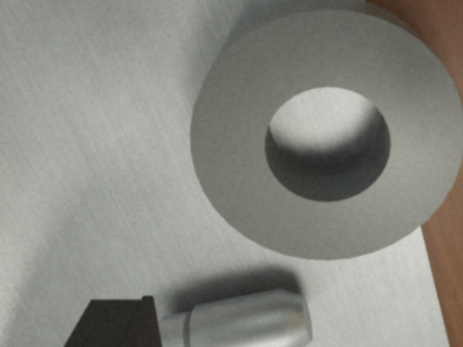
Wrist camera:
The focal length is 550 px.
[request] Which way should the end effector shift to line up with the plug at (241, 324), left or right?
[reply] The plug at (241, 324)? left.
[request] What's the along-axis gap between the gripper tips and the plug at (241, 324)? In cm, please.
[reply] Roughly 5.4 cm.
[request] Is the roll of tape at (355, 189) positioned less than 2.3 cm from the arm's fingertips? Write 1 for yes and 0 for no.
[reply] 0
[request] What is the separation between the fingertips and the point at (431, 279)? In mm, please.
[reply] I'd put it at 93 mm.
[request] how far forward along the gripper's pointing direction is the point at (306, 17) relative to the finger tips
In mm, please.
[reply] Still 54 mm.
